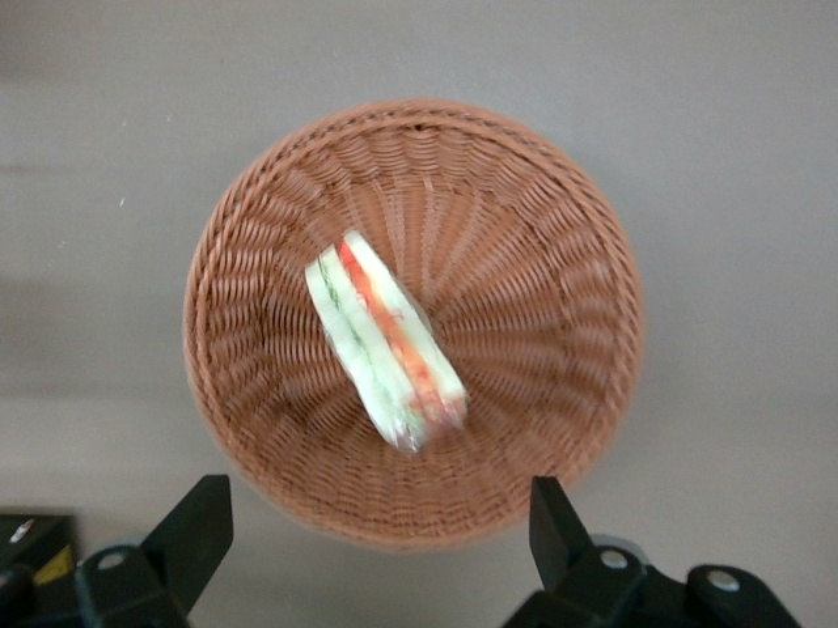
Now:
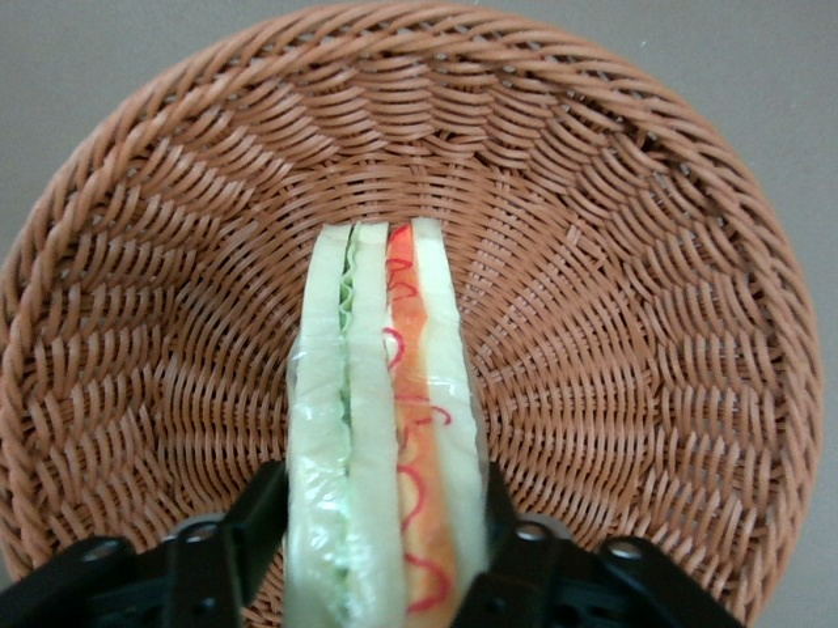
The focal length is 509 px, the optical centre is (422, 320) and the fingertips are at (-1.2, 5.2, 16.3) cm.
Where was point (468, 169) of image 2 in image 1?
[354, 192]
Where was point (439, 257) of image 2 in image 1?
[364, 247]
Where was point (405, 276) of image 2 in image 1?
[354, 267]
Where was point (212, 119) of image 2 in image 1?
[238, 231]
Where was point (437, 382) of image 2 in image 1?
[390, 304]
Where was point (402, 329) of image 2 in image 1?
[363, 292]
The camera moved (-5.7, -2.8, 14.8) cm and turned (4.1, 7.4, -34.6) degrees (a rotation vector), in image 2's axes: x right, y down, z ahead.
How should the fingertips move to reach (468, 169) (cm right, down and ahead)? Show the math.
Match in image 1: (354, 192)
Lens distortion: small
Without the rotation = (354, 192) rotated by (-4.1, -7.4, 34.6) degrees = (366, 191)
Parallax in x = 366 − 468 = -102 px
Pixels from centre = 366 − 422 = -56 px
Depth = (focal length × move right − pixels from centre × move ahead) ÷ parallax = (509 × (-5.7) − (-56) × 14.8) ÷ (-102) = (-2901.3 − (-828.8)) ÷ (-102) = -2072.5 ÷ (-102) = 20.3 cm
Right of the camera = (x − centre x) × depth ÷ focal length = (468 − 422) × 20.3 ÷ 509 = 1.8 cm
Down from the camera = (y − centre y) × depth ÷ focal length = (169 − 320) × 20.3 ÷ 509 = -6.0 cm
From the fingertips = (right, down, depth) − fingertips = (1.8, -6.0, 20.3) − (-1.2, 5.2, 16.3) = (3.0, -11.2, 4.0) cm
Is that point where the fingertips would close? no
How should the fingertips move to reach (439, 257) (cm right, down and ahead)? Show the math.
Match in image 1: (364, 247)
Lens distortion: small
Without the rotation = (364, 247) rotated by (-4.1, -7.4, 34.6) degrees = (343, 241)
Parallax in x = 343 − 439 = -96 px
Pixels from centre = 343 − 422 = -79 px
Depth = (focal length × move right − pixels from centre × move ahead) ÷ parallax = (509 × (-5.7) − (-79) × 14.8) ÷ (-96) = (-2901.3 − (-1169.2)) ÷ (-96) = -1732.1 ÷ (-96) = 18.0 cm
Right of the camera = (x − centre x) × depth ÷ focal length = (439 − 422) × 18.0 ÷ 509 = 0.6 cm
Down from the camera = (y − centre y) × depth ÷ focal length = (257 − 320) × 18.0 ÷ 509 = -2.2 cm
From the fingertips = (right, down, depth) − fingertips = (0.6, -2.2, 18.0) − (-1.2, 5.2, 16.3) = (1.8, -7.4, 1.7) cm
Is that point where the fingertips would close? no
